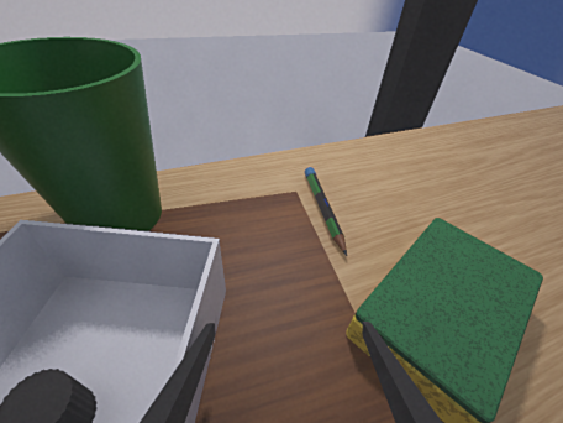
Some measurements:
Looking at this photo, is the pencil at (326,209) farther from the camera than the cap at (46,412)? yes
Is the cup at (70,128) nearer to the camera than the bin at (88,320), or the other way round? the cup
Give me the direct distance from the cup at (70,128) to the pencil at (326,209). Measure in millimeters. ~171 mm
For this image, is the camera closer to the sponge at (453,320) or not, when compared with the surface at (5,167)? yes
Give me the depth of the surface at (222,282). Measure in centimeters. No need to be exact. ~17 cm
